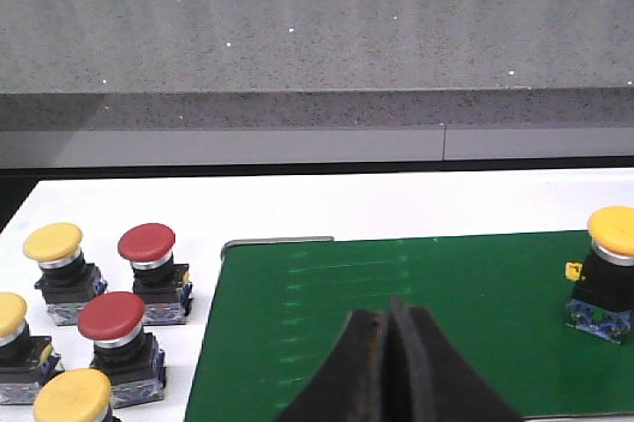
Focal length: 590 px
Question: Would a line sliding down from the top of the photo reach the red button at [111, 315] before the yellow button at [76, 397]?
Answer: yes

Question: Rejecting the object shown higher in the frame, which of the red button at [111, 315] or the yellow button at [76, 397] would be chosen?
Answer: the yellow button

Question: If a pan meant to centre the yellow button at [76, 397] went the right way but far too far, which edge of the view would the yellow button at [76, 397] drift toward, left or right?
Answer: right

